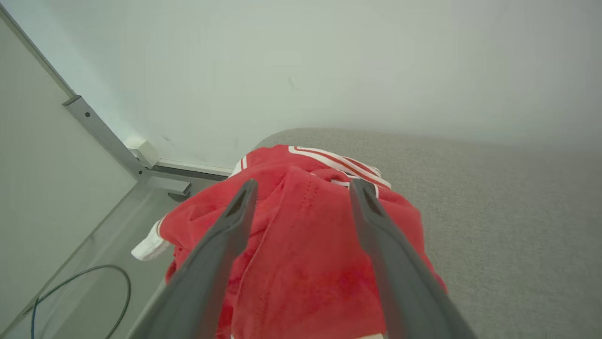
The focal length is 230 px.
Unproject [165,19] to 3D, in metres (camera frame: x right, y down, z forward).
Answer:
(-0.265, -0.315, 0.431)

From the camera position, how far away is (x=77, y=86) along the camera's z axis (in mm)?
612

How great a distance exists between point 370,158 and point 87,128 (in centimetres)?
73.7

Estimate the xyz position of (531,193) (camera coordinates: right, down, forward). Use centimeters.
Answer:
(26.8, 1.6, 25.3)

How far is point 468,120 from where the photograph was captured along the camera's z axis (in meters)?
0.406

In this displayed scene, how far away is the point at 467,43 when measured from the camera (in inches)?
13.12

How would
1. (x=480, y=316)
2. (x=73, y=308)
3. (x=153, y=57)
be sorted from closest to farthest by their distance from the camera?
(x=480, y=316)
(x=153, y=57)
(x=73, y=308)

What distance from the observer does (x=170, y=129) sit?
638mm

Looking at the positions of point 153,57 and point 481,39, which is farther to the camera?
point 153,57

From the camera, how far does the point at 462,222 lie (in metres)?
0.235

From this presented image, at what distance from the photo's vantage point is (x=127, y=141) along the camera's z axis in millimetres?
711

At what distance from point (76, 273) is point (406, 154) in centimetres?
91.3

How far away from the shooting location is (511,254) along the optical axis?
0.670 ft

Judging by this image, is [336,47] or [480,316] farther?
[336,47]

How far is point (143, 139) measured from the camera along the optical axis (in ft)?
2.292

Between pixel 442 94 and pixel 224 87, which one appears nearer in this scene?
pixel 442 94

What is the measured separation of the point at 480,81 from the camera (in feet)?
1.183

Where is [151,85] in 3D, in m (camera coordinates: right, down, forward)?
(-0.369, -0.233, 0.548)

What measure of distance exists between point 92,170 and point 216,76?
0.479 m

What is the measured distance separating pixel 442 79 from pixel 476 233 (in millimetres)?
277

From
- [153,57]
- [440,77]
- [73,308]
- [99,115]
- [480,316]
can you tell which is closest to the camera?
[480,316]

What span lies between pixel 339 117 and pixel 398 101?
0.116 metres

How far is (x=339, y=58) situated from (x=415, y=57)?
12.5 centimetres
